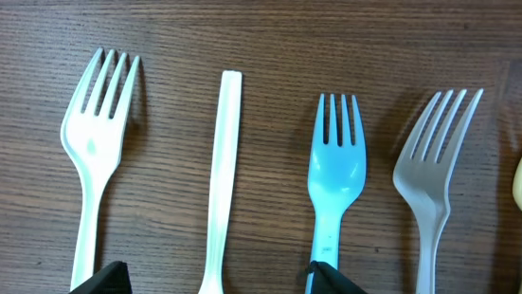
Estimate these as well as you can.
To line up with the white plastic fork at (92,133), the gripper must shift left.
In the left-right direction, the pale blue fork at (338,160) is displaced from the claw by 5.3 cm right.
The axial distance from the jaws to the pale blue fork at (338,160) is 5.4 cm.
